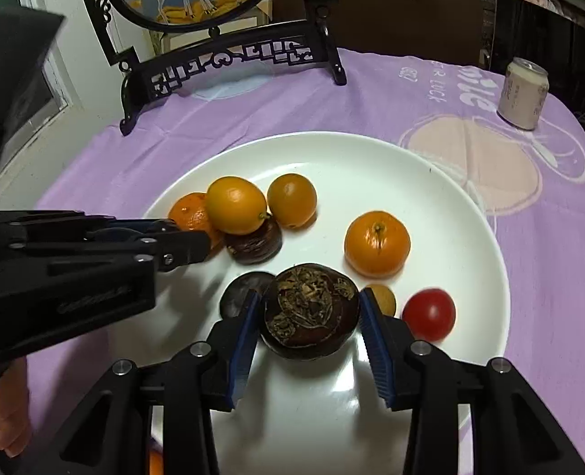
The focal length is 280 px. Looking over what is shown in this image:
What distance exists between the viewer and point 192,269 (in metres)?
0.196

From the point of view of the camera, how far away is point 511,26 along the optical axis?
475 mm

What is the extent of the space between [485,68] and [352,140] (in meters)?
0.955

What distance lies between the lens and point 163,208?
0.204 metres

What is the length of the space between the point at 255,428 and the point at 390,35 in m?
1.115

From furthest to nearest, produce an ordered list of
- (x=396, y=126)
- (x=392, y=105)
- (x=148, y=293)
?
(x=392, y=105) > (x=396, y=126) > (x=148, y=293)

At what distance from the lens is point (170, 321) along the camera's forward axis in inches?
6.78

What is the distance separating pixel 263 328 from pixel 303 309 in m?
0.019

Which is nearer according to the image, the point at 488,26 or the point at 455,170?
the point at 455,170

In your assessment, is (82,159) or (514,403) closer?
(514,403)

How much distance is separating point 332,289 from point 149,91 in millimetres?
505

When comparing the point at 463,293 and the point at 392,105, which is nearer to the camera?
the point at 463,293

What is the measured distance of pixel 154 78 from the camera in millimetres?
398

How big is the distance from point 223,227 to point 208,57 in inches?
14.86

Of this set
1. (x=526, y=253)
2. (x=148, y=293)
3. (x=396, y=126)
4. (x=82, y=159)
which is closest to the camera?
(x=148, y=293)

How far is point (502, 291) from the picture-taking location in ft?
0.399

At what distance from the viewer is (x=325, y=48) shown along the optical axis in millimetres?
366

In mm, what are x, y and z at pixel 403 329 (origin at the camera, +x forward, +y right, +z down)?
(86, 37, 32)

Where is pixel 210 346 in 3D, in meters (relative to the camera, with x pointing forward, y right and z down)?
(0.078, -0.025, 0.033)

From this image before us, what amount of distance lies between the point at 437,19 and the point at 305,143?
92.5 cm

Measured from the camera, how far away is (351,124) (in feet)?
0.956

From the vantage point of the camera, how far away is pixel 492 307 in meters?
0.122

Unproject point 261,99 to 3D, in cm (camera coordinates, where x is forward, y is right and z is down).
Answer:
(36.7, -4.7, -19.8)
